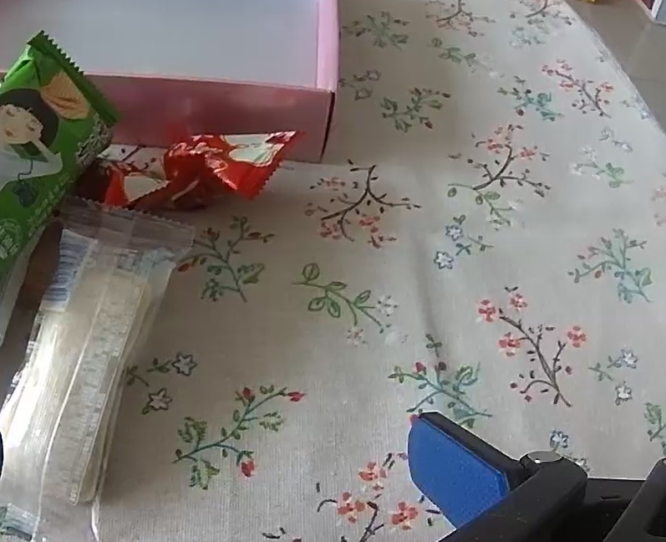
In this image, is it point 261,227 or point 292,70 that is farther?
point 292,70

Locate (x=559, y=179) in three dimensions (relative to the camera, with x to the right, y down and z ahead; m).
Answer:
(0.129, -0.050, 0.333)

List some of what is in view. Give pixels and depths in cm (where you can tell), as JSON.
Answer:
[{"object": "crumpled red wrapper", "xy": [206, 170], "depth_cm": 26.2}, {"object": "pink box", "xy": [223, 103], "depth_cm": 27.9}, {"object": "long clear-wrapped rice cracker pack", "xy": [89, 354]}]

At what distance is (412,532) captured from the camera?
209mm

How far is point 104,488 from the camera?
201 mm

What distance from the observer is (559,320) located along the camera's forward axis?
27.5 centimetres

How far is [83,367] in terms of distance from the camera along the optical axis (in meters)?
0.20

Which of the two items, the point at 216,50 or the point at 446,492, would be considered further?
the point at 216,50

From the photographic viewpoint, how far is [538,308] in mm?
277

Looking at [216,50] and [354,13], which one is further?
[354,13]

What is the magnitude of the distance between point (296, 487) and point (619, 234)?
21.6cm

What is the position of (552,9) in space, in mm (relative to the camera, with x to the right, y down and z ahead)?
(190, -210, 463)

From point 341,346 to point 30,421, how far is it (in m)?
0.12

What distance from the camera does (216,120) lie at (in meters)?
0.29

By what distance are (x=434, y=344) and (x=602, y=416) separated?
0.08 metres

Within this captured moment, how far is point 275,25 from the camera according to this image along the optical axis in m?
0.39

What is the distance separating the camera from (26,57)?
0.22 metres

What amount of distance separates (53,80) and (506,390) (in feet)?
0.74
